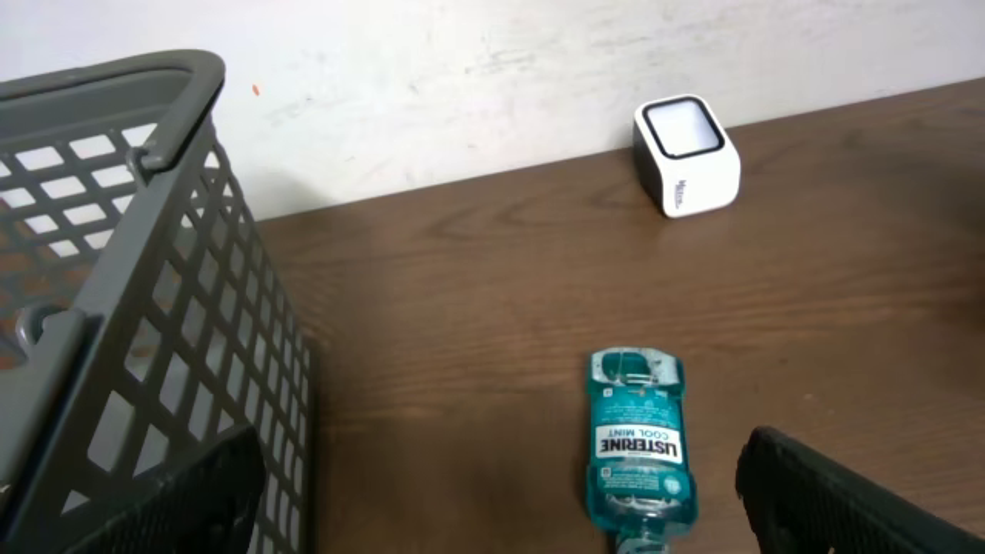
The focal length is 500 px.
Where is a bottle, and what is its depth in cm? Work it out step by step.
Pixel: (641, 500)
Endpoints: (591, 450), (685, 450)
Span in the image = 685 - 591 = 94 px
Actual span ≈ 6.3 cm
Distance from the camera = focal length * actual span / span in the image = 500 * 6.3 / 94 = 33.5 cm
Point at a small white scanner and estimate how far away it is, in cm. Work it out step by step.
Pixel: (685, 156)
Endpoints: (671, 97), (700, 212)
Span in the image = sqrt((700 - 671)^2 + (212 - 97)^2) = 119 px
Actual span ≈ 13.6 cm
Distance from the camera = focal length * actual span / span in the image = 500 * 13.6 / 119 = 57.1 cm
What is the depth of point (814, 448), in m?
0.358
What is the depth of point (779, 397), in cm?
39.0
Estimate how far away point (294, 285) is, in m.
0.569
